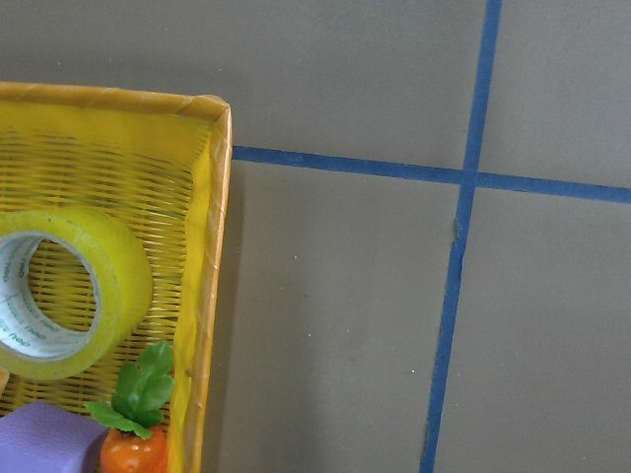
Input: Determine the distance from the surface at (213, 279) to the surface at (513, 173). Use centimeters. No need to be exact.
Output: About 21 centimetres, straight-line.
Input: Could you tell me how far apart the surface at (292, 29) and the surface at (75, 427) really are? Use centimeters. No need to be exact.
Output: approx 32 centimetres
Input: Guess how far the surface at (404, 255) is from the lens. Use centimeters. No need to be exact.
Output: Depth: 32 centimetres.
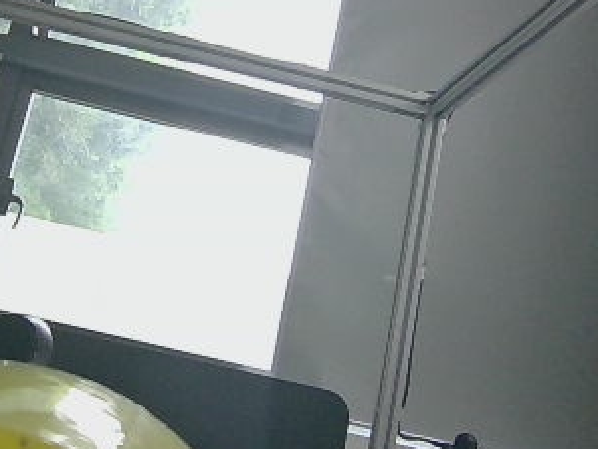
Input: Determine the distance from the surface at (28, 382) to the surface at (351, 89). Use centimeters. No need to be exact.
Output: About 138 centimetres, straight-line.
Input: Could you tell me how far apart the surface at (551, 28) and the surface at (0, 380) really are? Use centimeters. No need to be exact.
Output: approx 115 centimetres
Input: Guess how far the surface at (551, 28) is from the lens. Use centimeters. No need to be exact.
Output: Depth: 119 centimetres.
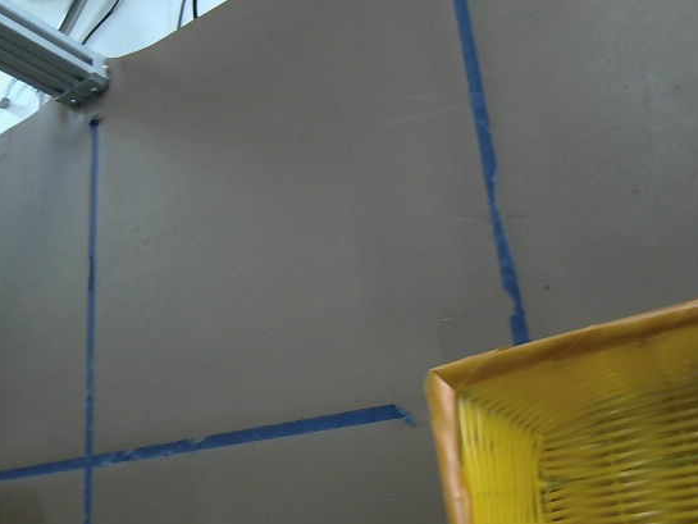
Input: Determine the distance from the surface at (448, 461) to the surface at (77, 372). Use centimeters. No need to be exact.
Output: About 41 centimetres, straight-line.
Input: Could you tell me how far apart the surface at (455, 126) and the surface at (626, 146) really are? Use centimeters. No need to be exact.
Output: approx 12 centimetres
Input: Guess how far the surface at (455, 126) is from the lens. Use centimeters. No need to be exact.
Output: Depth: 42 centimetres.
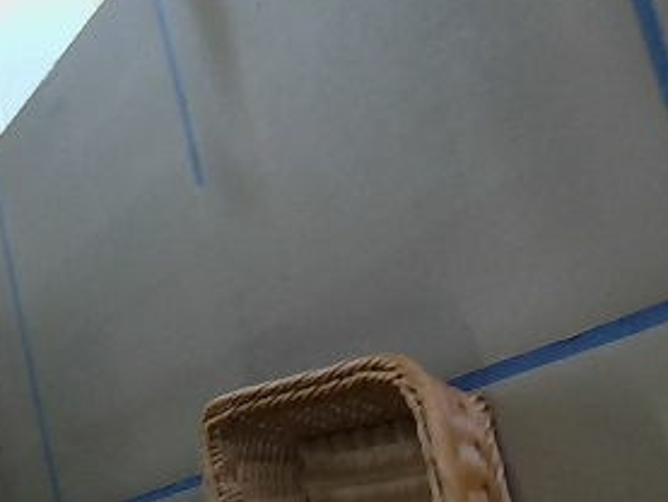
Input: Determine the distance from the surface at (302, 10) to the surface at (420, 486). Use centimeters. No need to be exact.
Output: About 31 centimetres, straight-line.
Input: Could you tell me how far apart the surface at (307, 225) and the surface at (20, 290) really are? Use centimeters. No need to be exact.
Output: approx 51 centimetres
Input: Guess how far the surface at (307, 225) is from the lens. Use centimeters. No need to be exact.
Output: Depth: 73 centimetres.
